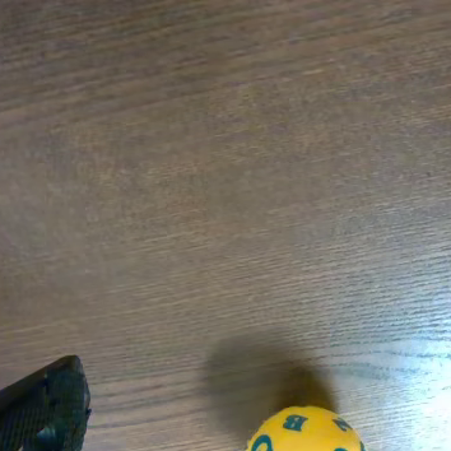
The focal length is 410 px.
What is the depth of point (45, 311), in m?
0.225
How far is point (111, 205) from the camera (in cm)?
21.5
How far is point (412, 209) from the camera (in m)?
0.216
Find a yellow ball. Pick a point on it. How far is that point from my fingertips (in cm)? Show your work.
Where the fingertips would meet: pixel (284, 379), depth: about 9.5 cm
Yellow ball: pixel (305, 433), depth: about 19.3 cm
Forward = object depth - fingertip depth = 19.3 - 9.5 = 9.8 cm
Right of the fingertips: about 0.9 cm
Down from the fingertips: about 6.2 cm
Distance = sqrt(forward^2 + right^2 + down^2) = sqrt(9.8^2 + 0.9^2 + 6.2^2) = 11.6 cm
